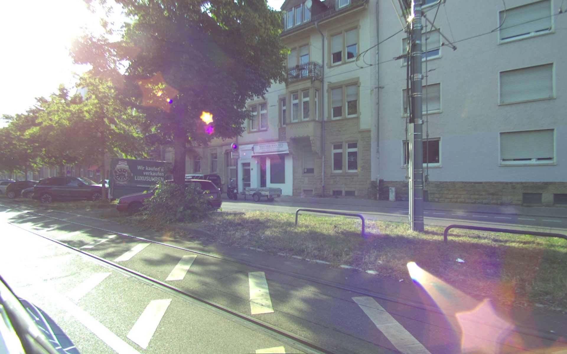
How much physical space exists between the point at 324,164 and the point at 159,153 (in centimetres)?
2103

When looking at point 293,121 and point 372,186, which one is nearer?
point 372,186

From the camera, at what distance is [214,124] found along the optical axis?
956 cm

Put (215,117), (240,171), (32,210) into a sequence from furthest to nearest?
(240,171)
(32,210)
(215,117)

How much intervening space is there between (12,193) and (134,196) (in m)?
21.3

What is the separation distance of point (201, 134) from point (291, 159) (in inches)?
513

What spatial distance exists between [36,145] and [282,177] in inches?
644

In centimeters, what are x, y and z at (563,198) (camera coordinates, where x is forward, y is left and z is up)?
(1297, -1252, -97)

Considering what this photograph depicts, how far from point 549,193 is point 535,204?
0.72m

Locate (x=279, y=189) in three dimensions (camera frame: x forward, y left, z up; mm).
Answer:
(19081, 0, -877)

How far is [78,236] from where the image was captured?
7.81 meters

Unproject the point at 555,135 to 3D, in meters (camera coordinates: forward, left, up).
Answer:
(13.07, -12.27, 1.75)

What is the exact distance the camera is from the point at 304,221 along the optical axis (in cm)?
834

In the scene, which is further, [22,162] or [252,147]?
[22,162]

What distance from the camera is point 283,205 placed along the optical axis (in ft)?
54.5

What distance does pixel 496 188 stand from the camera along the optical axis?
14.3 metres

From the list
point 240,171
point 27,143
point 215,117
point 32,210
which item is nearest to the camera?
point 215,117

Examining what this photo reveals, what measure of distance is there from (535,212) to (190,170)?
86.6 feet

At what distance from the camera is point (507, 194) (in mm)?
14058

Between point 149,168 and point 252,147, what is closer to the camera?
point 149,168

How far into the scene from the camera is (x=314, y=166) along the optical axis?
21.0m

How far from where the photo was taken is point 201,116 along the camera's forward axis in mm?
9351

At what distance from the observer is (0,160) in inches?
1007
